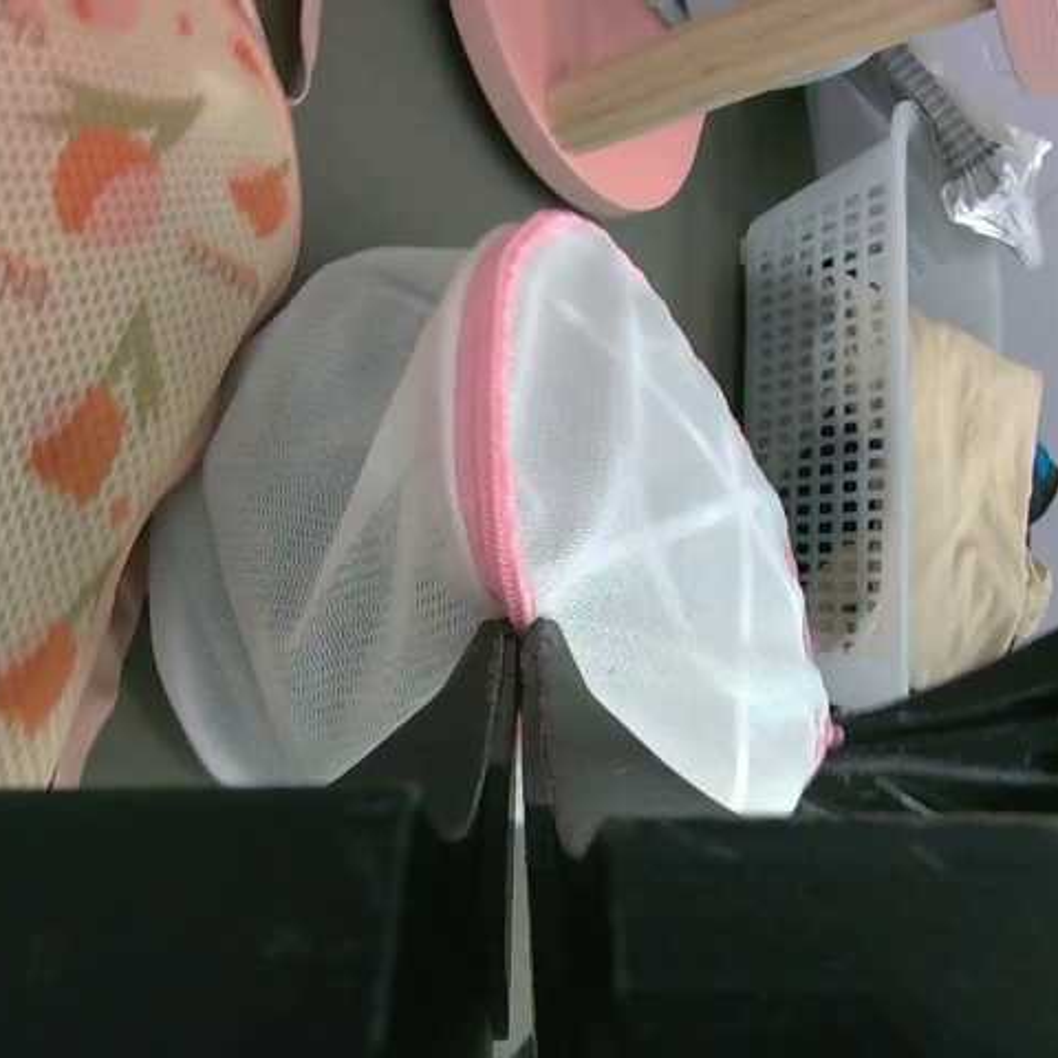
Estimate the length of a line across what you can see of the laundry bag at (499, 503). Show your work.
Physical span ≈ 15.3 cm
Edge pixels: (183, 485), (784, 520)
Apparent span = sqrt((784 - 183)^2 + (520 - 485)^2) = 602 px
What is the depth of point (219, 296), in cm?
19.8
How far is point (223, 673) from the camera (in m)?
0.200
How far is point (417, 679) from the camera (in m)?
0.151
